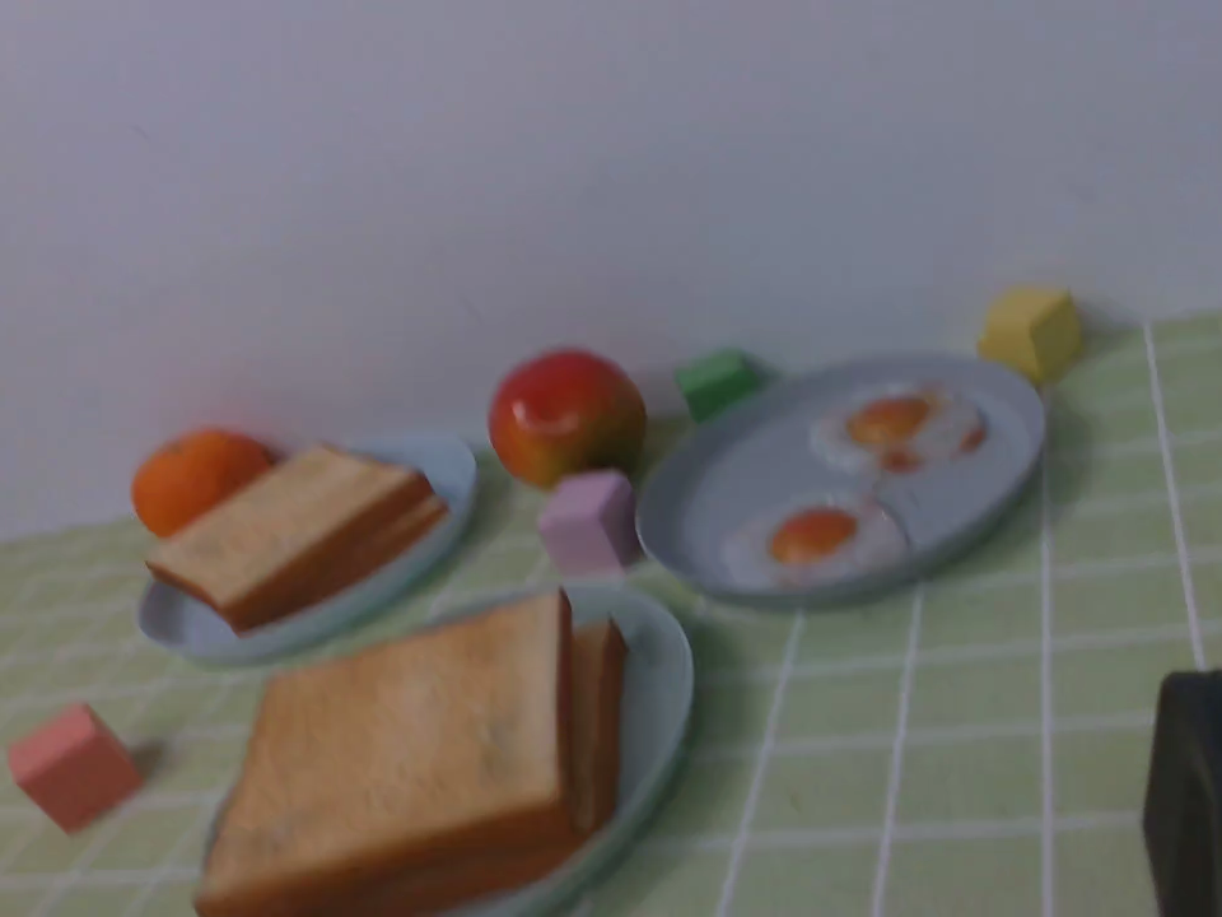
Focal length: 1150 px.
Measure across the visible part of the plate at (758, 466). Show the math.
Physical span ≈ 18.1 cm
Opposite edges: (642, 542), (1044, 424)
Span in the image = √((1044 − 642)² + (542 − 424)²) = 419 px
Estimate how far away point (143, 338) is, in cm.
70.0
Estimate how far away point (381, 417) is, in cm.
70.2
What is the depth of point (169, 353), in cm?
70.4
